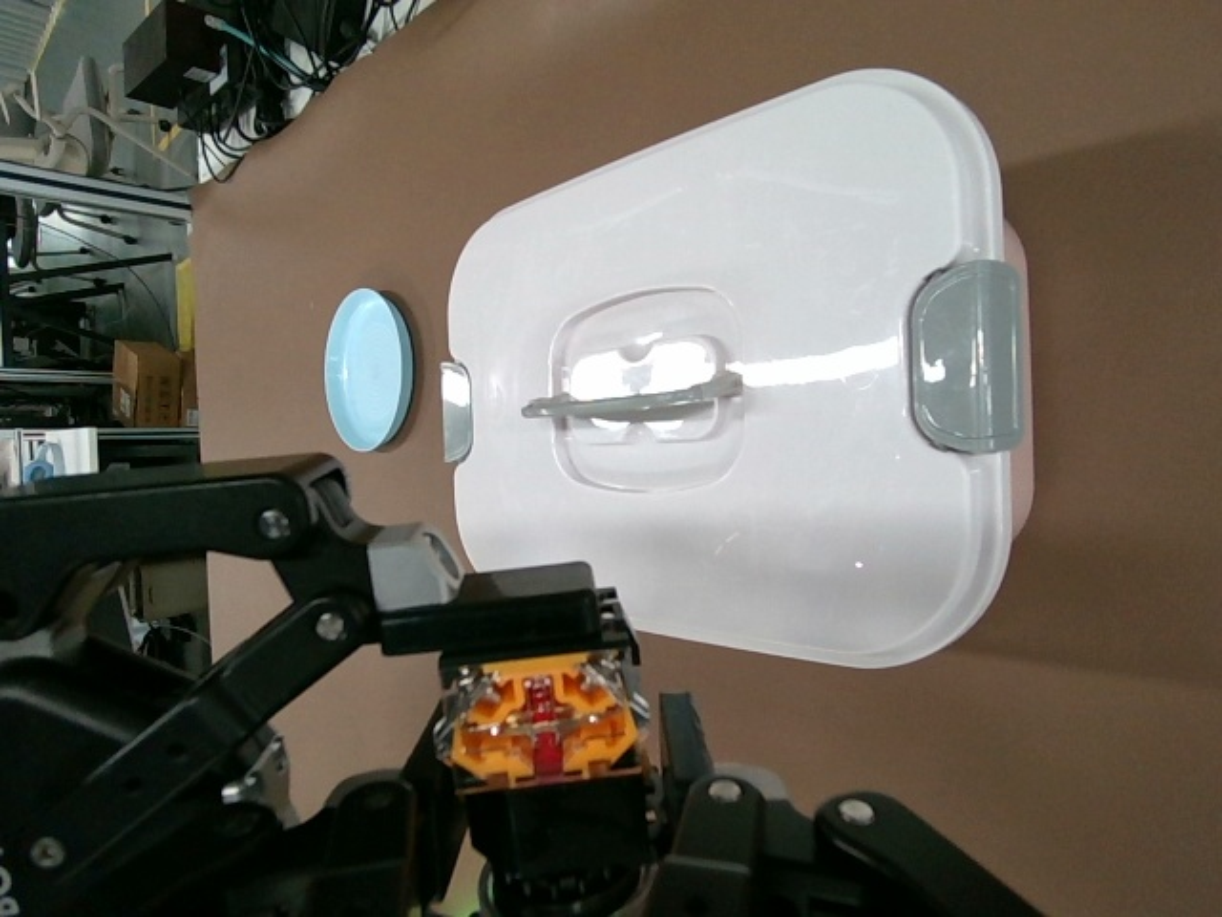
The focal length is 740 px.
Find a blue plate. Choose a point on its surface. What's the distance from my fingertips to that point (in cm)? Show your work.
Where the fingertips would meet: at (567, 730), depth ≈ 16.4 cm
Blue plate: at (371, 358), depth ≈ 83.6 cm
Ahead = object depth - fingertip depth = 83.6 - 16.4 = 67.2 cm
Right of the fingertips ≈ -26.6 cm
Down from the fingertips ≈ -17.7 cm
Total distance = sqrt(ahead^2 + right^2 + down^2) = sqrt(67.2^2 + (-26.6)^2 + (-17.7)^2) = 74.4 cm
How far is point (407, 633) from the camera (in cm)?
12.4
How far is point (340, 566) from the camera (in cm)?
12.4
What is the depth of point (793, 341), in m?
0.306
